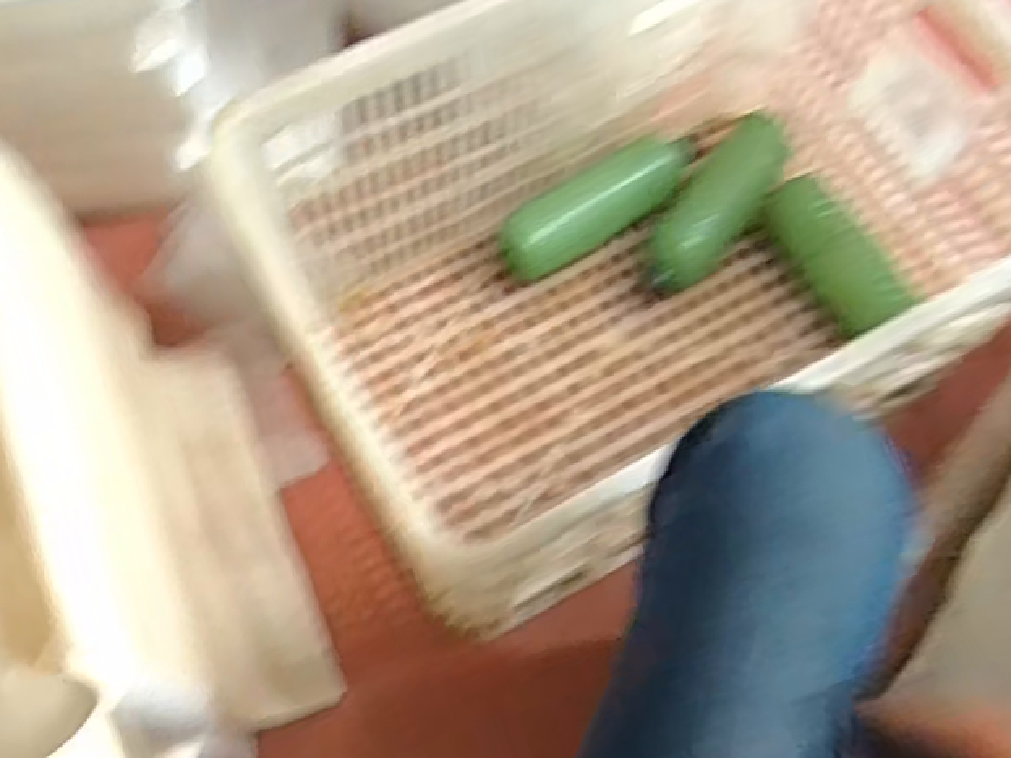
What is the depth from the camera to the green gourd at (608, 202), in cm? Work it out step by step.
Edge pixels: (501, 258), (695, 146)
Actual size parallel to the image plane ~ 24.2 cm
Size in pixels = sqrt((695 - 501)**2 + (258 - 146)**2) = 224 px
Focal length ~ 920 px
Distance = focal length * actual size / size in pixels = 920 * 24.2 / 224 = 99.4 cm
